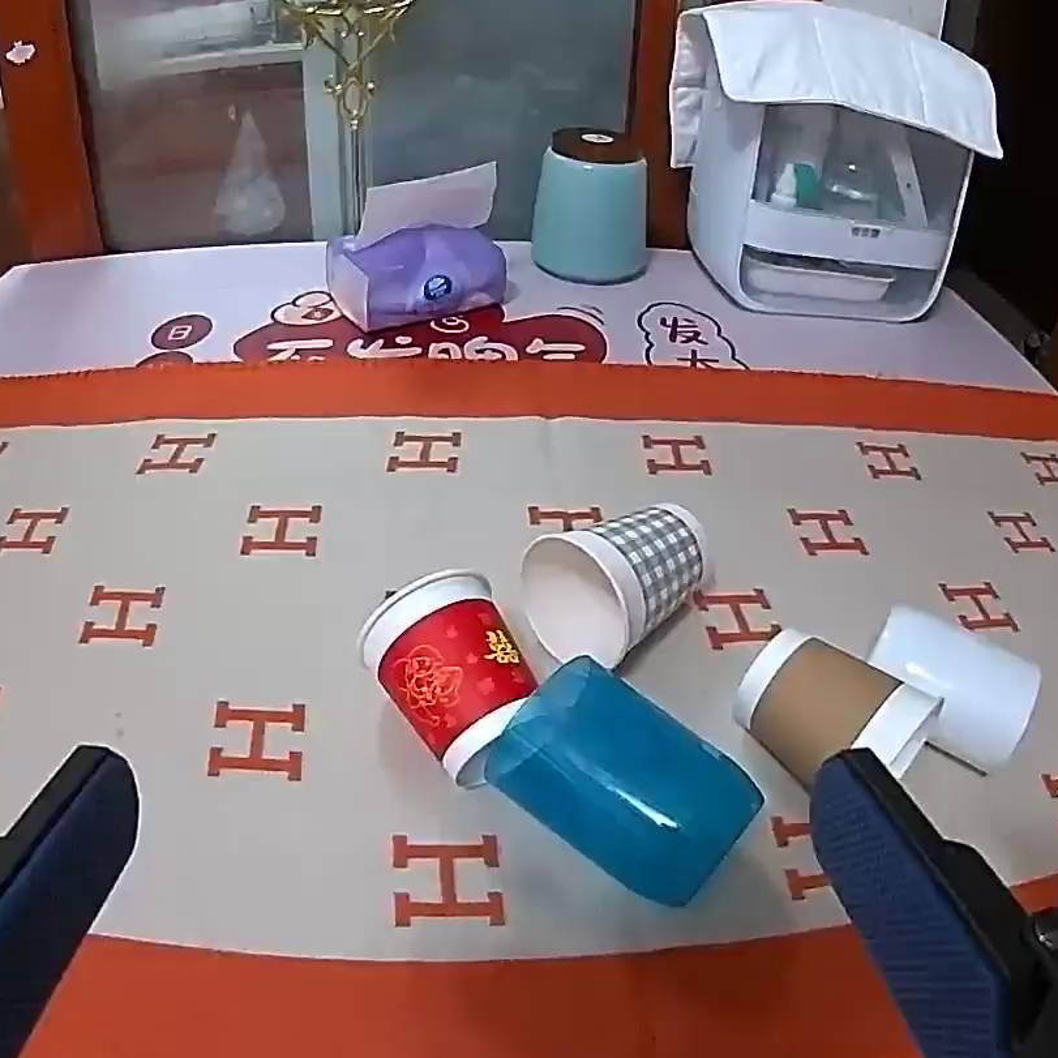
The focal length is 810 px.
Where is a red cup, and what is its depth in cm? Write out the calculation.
Pixel: (442, 654)
Edges: (403, 589), (502, 728)
Apparent size = sqrt((502 - 403)**2 + (728 - 589)**2) = 171 px
Actual size ~ 7.4 cm
Depth = focal length * actual size / apparent size = 810 * 7.4 / 171 = 35.1 cm
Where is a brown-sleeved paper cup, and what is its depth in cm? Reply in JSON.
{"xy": [812, 701], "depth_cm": 32.5}
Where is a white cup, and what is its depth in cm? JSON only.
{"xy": [986, 689], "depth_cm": 32.4}
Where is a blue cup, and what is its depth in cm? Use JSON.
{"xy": [616, 776], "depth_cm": 29.6}
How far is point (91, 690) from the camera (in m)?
0.381
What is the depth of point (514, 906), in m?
0.308
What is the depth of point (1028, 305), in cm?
237.2
